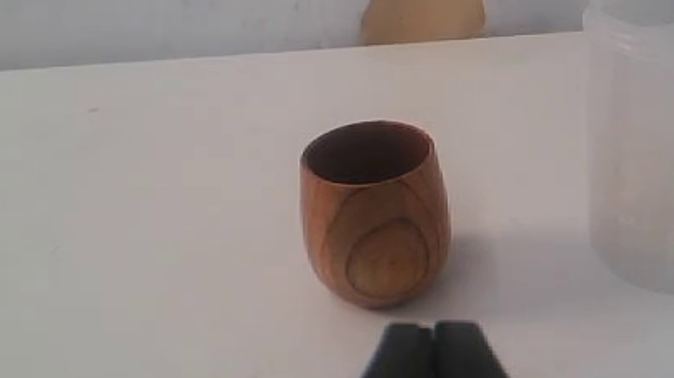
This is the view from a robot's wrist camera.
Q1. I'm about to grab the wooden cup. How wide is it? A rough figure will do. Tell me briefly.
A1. Somewhere near 7cm.

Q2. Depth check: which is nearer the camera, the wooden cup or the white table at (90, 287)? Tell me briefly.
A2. Going with the wooden cup.

